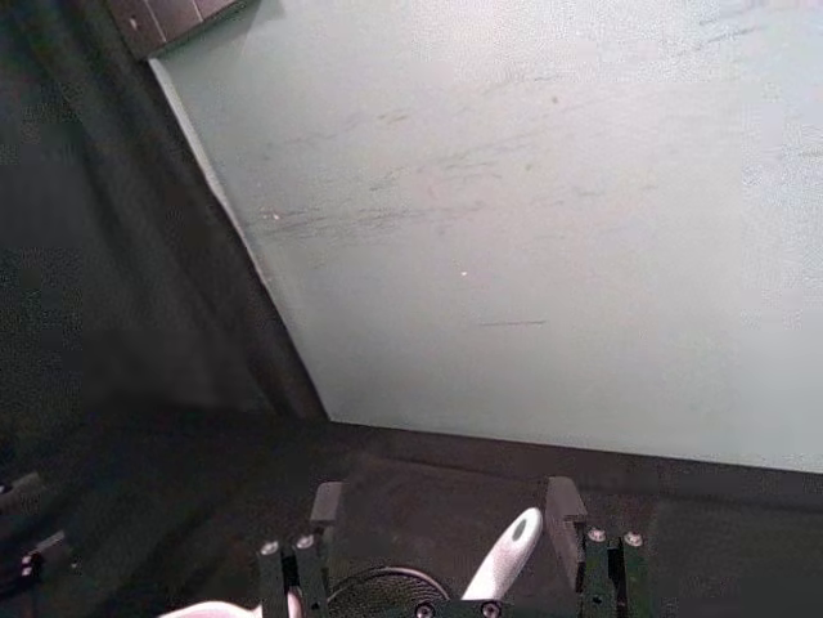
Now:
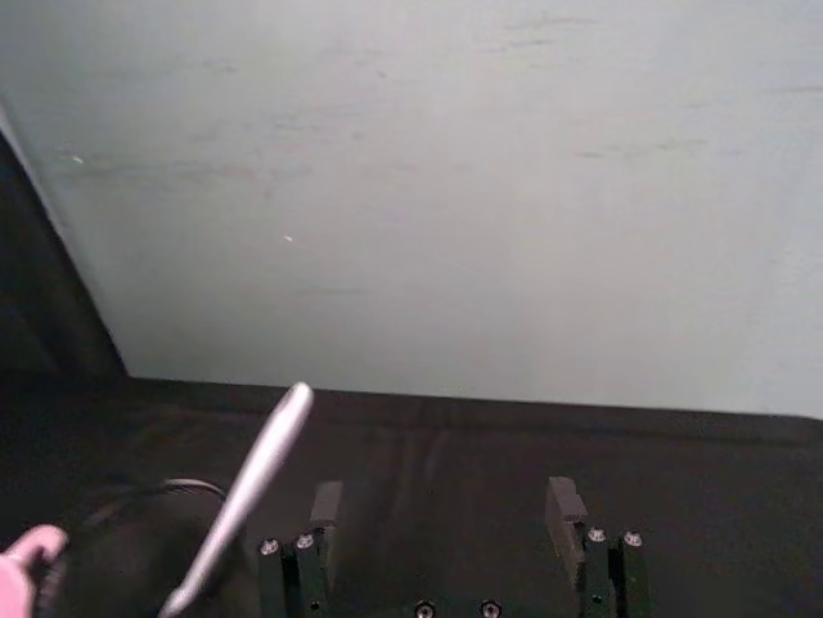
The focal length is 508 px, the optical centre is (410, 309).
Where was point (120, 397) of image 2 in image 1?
[324, 442]
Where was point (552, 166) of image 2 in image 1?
[769, 172]
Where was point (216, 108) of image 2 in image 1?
[391, 157]
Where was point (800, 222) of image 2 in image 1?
out of view
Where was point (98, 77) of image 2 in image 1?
[290, 144]
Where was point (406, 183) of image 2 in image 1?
[587, 208]
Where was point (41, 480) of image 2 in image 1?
[268, 522]
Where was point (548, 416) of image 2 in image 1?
[800, 491]
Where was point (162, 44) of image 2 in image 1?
[342, 106]
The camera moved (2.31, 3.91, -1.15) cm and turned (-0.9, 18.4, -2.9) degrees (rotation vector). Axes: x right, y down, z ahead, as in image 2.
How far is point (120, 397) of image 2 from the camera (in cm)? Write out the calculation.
In image 1: (324, 442)
Lens distortion: small
Corrected for the turn = (324, 442) rotated by (0.9, -18.4, 2.9) degrees = (133, 439)
Shift in y = 439 − 397 = 42 px
Pixels from centre = 439 − 309 = 130 px
Depth = (focal length × move down − pixels from centre × move ahead) ÷ shift = (508 × 3.91 − 130 × (-1.15)) ÷ 42 = (1986.28 − (-149.5)) ÷ 42 = 2135.78 ÷ 42 = 50.9 cm
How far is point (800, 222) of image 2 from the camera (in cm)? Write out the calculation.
In image 1: out of view, so can't triangulate
Depth ≈ 60.6 cm
